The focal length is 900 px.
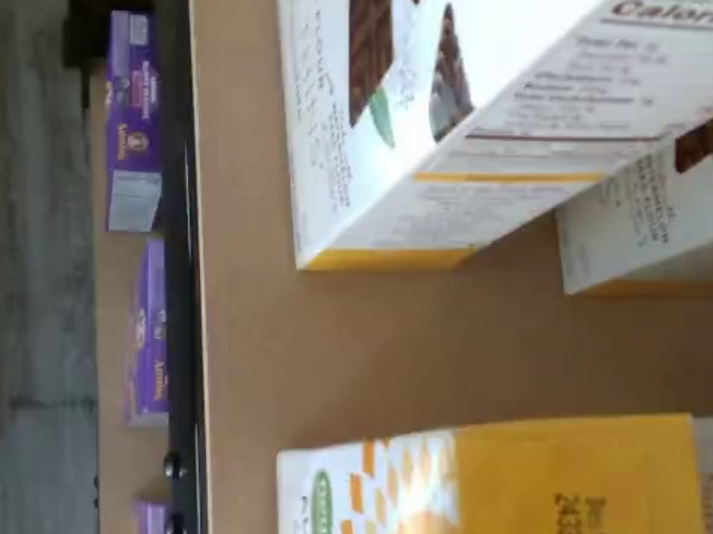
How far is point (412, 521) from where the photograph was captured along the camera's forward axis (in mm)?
158

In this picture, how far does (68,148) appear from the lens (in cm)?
101.2

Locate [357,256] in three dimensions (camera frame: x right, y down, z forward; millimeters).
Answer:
(0, -3, 267)

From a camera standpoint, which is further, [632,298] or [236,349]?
[632,298]

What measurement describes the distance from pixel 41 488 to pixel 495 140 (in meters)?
0.859

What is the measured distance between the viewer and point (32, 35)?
1.029 m

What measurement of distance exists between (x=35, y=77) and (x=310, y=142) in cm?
85.5

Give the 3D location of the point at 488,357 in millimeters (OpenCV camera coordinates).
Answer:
(43, 29, 294)

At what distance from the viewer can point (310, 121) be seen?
25.6cm

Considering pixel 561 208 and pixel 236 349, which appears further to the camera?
pixel 561 208

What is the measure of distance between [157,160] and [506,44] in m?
0.626

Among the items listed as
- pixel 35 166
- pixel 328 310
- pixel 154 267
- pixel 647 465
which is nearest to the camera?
pixel 647 465

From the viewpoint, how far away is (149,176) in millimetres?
749

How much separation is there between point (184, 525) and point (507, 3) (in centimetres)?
21.3

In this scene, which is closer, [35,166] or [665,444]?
[665,444]

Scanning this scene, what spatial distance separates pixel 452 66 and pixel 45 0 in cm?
98.6

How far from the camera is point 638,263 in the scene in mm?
267

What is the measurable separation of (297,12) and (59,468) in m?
0.776

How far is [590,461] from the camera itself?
0.146 meters

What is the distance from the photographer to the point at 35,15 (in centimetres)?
103.5

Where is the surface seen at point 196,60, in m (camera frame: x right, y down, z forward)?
(-0.051, -0.065, 0.288)

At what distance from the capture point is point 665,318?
316 millimetres

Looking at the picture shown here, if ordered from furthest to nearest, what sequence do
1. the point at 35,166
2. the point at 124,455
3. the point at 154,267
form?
the point at 35,166, the point at 124,455, the point at 154,267
